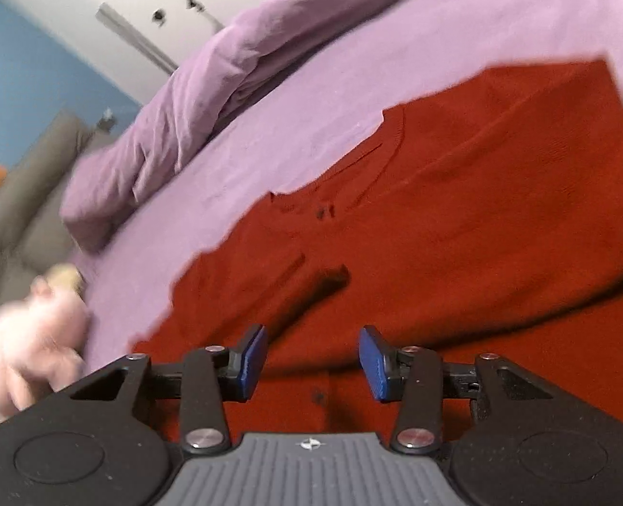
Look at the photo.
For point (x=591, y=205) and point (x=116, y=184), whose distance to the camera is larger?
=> point (x=116, y=184)
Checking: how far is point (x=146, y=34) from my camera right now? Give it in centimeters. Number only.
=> 178
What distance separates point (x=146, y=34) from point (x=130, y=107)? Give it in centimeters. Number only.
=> 55
